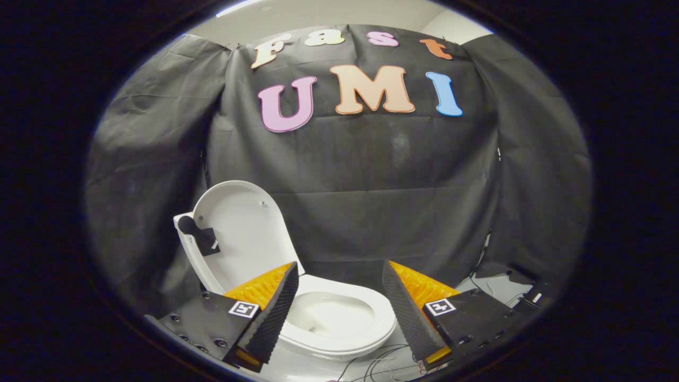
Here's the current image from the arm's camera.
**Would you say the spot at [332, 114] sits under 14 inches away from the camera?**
no

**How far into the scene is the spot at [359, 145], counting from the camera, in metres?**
about 0.687 metres

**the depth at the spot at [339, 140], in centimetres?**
about 68.8 centimetres

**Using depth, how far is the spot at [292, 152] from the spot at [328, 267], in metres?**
about 0.633 metres

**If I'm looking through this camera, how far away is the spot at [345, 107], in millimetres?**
about 633 millimetres

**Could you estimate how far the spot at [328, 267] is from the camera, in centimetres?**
about 77.9 centimetres

